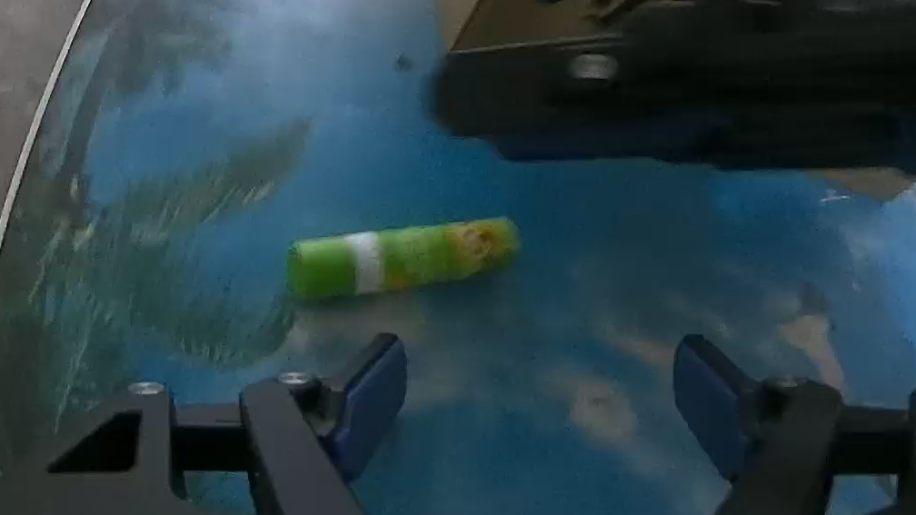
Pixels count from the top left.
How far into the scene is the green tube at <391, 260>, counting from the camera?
About 173 mm.
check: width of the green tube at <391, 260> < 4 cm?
Yes.
